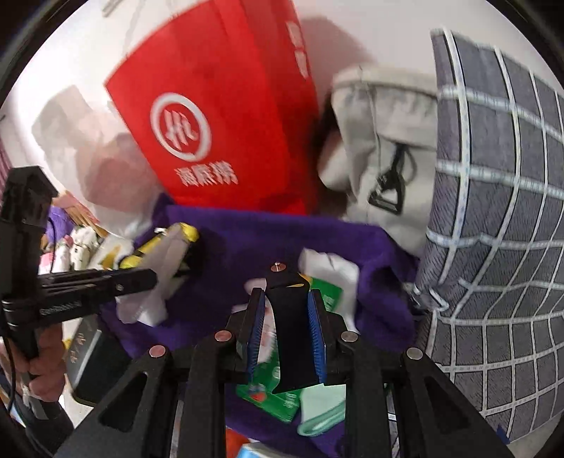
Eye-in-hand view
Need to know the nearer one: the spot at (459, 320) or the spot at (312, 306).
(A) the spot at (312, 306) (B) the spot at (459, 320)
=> A
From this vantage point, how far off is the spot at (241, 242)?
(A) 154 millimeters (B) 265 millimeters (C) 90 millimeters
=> B
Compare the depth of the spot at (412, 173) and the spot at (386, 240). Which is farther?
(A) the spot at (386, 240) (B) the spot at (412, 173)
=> A
